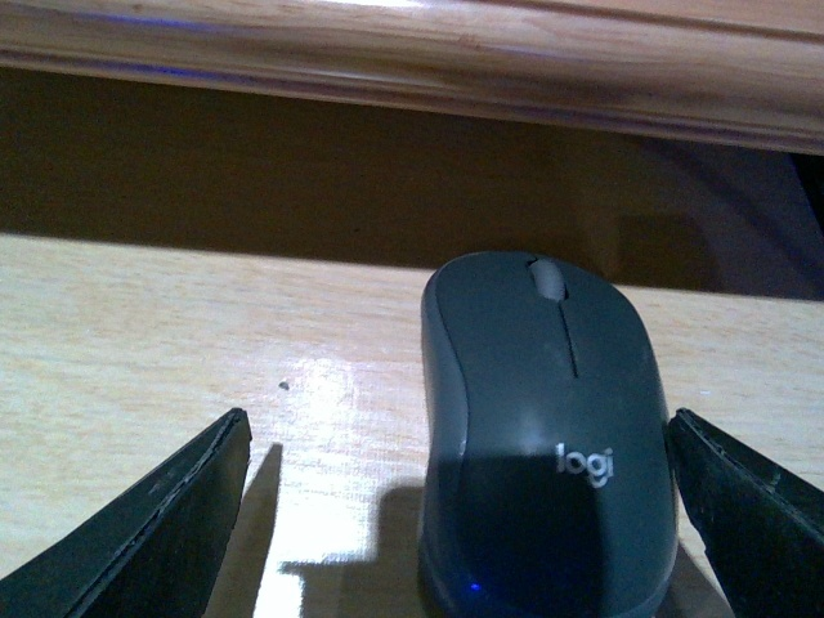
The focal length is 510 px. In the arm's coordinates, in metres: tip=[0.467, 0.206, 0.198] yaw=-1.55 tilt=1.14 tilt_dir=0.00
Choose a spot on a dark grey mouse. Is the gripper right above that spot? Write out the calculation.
Dark grey mouse: pixel (546, 425)
Spot straight below the gripper: (450, 435)
Error right in the picture ≈ 0.019 m
Error up in the picture ≈ 0.002 m
Picture right, in the arm's axes = (cos(yaw), sin(yaw)) = (cos(-1.55), sin(-1.55)) = (0.021, -1.000)
Picture up, in the arm's axes = (-sin(yaw), cos(yaw)) = (1.000, 0.021)
Move = error right × picture right + error up × picture up = 0.019 × (0.021, -1.000) + 0.002 × (1.000, 0.021) = (0.002, -0.019) m
Goal = tip + move = (0.467, 0.206) + (0.002, -0.019) = (0.469, 0.187) m
Length of the move = √(0.002² + (-0.019)²) = 0.019 m
Lined up (within 0.02 m)? 0.019 < 0.02, so yes
